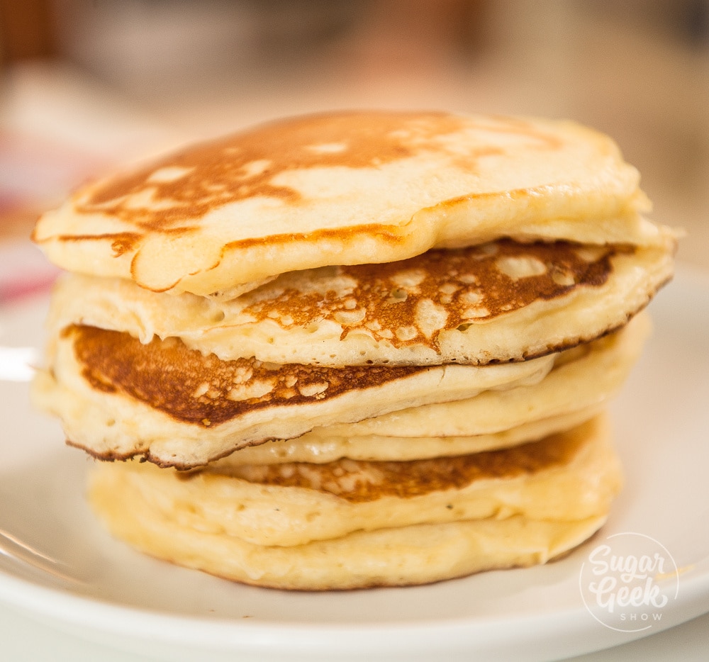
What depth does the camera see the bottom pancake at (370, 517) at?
The depth is 24 cm.
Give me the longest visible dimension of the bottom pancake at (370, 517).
About 9 cm.
